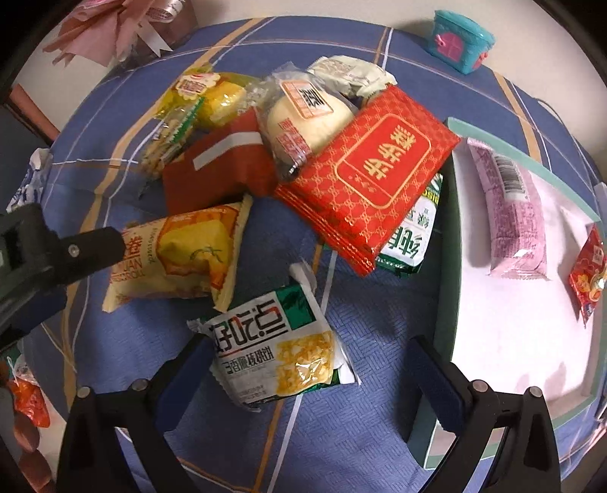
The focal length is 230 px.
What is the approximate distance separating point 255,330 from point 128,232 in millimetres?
90

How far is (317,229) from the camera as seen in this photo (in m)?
0.112

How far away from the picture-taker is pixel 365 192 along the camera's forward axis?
4.03 inches

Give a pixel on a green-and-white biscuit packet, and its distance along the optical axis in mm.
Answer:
[277,349], 98 mm

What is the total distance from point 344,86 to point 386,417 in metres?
0.245

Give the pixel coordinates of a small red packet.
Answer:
[588, 273]

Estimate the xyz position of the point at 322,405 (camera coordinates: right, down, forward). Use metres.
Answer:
(0.009, 0.080, 0.116)

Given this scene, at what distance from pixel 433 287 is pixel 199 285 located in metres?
0.133

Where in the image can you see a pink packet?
(508, 212)

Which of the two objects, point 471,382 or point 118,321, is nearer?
point 471,382

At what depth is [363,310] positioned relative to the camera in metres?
0.127

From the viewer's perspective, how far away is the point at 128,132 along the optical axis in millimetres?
170

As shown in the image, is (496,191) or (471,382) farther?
(496,191)

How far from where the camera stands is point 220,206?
115 millimetres

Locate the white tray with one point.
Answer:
(505, 341)

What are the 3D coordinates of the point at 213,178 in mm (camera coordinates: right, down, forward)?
(-52, -49, 114)

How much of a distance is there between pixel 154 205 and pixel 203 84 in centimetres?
9.9

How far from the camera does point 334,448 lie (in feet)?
0.359

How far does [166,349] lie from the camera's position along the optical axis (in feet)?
0.408

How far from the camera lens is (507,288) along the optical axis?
123 millimetres
